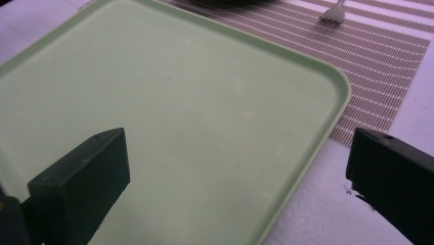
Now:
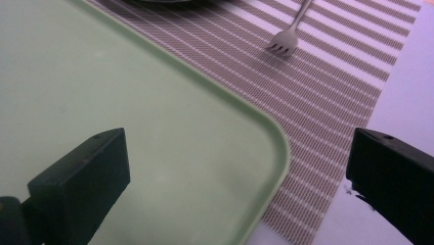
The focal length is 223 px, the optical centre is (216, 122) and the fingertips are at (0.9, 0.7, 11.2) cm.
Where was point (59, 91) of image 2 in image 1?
[163, 67]
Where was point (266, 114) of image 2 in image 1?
[326, 63]
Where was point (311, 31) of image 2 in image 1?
[356, 5]
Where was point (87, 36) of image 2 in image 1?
[176, 31]
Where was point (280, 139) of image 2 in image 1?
[342, 81]
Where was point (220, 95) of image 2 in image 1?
[286, 56]
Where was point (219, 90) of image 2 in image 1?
[282, 51]
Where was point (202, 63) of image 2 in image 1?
[266, 39]
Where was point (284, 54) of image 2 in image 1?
[334, 25]
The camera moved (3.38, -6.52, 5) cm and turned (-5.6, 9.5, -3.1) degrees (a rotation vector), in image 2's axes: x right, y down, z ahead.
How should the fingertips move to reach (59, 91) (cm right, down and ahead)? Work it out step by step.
In image 1: (163, 67)
Lens distortion: small
With the camera's turn undone = (163, 67) rotated by (5.6, -9.5, 3.1) degrees = (124, 35)
Shift in x = 124 − 59 = 65 px
Pixels from centre = 124 − 216 = -92 px
Depth = (focal length × move right − pixels from centre × move ahead) ÷ shift = (223 × 3.38 − (-92) × 5) ÷ 65 = (753.74 − (-460)) ÷ 65 = 1213.74 ÷ 65 = 18.7 cm
Right of the camera = (x − centre x) × depth ÷ focal length = (59 − 216) × 18.7 ÷ 223 = -13.2 cm
Down from the camera = (y − centre y) × depth ÷ focal length = (91 − 122) × 18.7 ÷ 223 = -2.6 cm
Offset = (right, down, depth) − fingertips = (-13.2, -2.6, 18.7) − (0.9, 0.7, 11.2) = (-14.1, -3.3, 7.5) cm
Would closing now pinch that exact spot? no
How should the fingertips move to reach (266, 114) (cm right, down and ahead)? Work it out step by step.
In image 1: (326, 63)
Lens distortion: small
With the camera's turn undone = (326, 63) rotated by (5.6, -9.5, 3.1) degrees = (289, 49)
Shift in y = 49 − 114 = -65 px
Pixels from centre = 49 − 122 = -73 px
Depth = (focal length × move down − pixels from centre × move ahead) ÷ shift = (223 × (-6.52) − (-73) × 5) ÷ (-65) = (-1453.96 − (-365)) ÷ (-65) = -1088.96 ÷ (-65) = 16.8 cm
Right of the camera = (x − centre x) × depth ÷ focal length = (266 − 216) × 16.8 ÷ 223 = 3.8 cm
Down from the camera = (y − centre y) × depth ÷ focal length = (114 − 122) × 16.8 ÷ 223 = -0.6 cm
Offset = (right, down, depth) − fingertips = (3.8, -0.6, 16.8) − (0.9, 0.7, 11.2) = (2.9, -1.3, 5.6) cm
Would closing now pinch that exact spot? no
